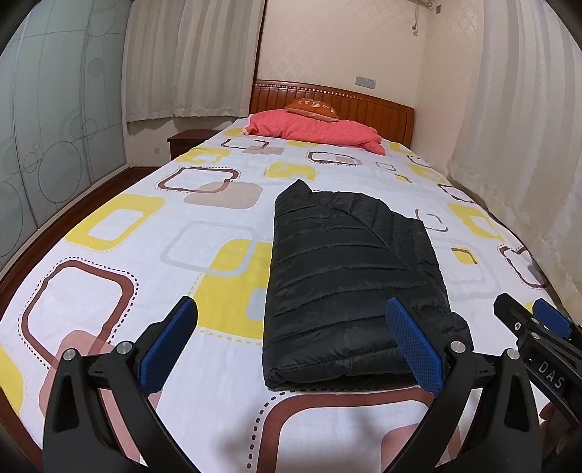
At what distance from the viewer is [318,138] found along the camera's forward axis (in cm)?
128.2

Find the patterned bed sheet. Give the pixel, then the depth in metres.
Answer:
(143, 255), 0.369 metres

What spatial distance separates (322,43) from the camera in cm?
135.4

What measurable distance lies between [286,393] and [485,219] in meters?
0.979

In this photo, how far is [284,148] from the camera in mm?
1086

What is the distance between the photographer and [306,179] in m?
0.752

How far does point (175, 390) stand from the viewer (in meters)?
0.200

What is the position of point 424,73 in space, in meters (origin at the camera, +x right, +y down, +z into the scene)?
(1.097, -1.344, 1.295)

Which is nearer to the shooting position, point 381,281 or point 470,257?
point 381,281

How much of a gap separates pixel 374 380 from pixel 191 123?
2172 millimetres

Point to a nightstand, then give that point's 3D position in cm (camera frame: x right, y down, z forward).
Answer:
(184,141), at (-80.1, -71.3, 149.9)

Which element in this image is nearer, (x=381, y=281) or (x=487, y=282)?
(x=381, y=281)

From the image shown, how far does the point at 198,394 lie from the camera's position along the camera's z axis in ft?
0.666

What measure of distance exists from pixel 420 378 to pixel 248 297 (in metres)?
0.296

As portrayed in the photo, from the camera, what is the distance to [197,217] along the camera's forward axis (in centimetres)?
49.5

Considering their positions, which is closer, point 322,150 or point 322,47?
point 322,150

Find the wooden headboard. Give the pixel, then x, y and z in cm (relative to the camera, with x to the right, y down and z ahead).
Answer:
(367, 102), at (61.5, -108.2, 156.4)

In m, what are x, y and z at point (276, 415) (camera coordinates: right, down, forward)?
(-0.016, 0.198, 0.198)

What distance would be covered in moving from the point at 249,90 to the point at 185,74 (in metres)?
0.575

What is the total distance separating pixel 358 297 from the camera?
0.774 ft

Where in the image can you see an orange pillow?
(313, 108)

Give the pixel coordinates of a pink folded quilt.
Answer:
(315, 130)

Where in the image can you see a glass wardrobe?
(50, 143)
